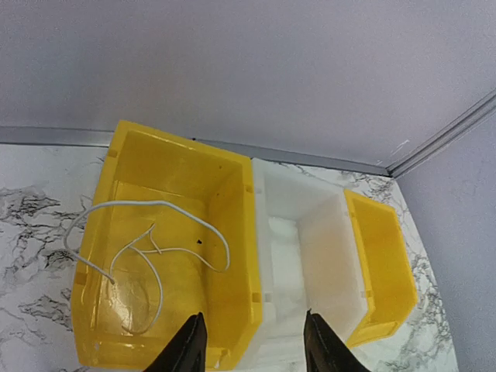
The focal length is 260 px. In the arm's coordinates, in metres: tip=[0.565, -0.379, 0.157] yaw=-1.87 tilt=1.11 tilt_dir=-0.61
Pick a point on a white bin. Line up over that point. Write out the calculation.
White bin: pixel (325, 225)
Spot straight below the gripper: (169, 333)
Offset right in the image ≈ 0.147 m
Offset up in the image ≈ 0.120 m
Image right, in the arm's axes = (cos(yaw), sin(yaw)) = (cos(-1.87), sin(-1.87)) = (-0.295, -0.956)
Image up, in the arm's axes = (-sin(yaw), cos(yaw)) = (0.956, -0.295)
Move = offset right * image right + offset up * image up = 0.147 * (-0.295, -0.956) + 0.120 * (0.956, -0.295) = (0.071, -0.176) m
Goal = tip + move = (0.565, -0.379) + (0.071, -0.176) = (0.636, -0.555) m
Length of the move = sqrt(0.071^2 + (-0.176)^2) = 0.190 m
Lined up already (within 0.02 m)? 0.190 >= 0.02, so no
